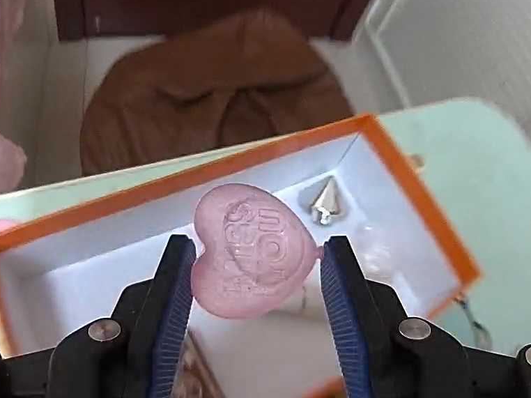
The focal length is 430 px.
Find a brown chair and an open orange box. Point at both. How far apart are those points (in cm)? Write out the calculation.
Brown chair: at (209, 99), depth ≈ 72.3 cm
Open orange box: at (190, 178), depth ≈ 23.1 cm
Difference in the image plane ≈ 9.9 cm
Depth difference = 72.3 - 23.1 = 49.2 cm
Distance = √(difference in the image plane² + depth difference²) = √(9.9² + 49.2²) = 50.2 cm
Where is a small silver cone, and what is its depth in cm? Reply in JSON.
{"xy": [325, 203], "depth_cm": 28.5}
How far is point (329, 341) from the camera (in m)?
0.245
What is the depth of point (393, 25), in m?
1.042
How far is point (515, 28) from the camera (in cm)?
67.5
